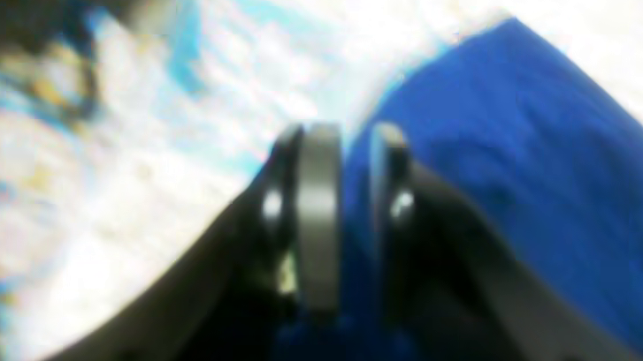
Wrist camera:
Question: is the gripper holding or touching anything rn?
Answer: Seems to be at the blue material, but too blurry to confirm a grip

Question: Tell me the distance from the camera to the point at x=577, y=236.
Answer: 8.1 in

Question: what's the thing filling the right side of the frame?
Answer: Looks like blue fabric

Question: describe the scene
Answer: A very blurry close-up with dark gripper fingers coming up from the bottom center. Behind them is a deep blue, cloth-like item on the right, and a pale surface with light blue and tan patterning on the left. There's also a dark shape in the top left corner.

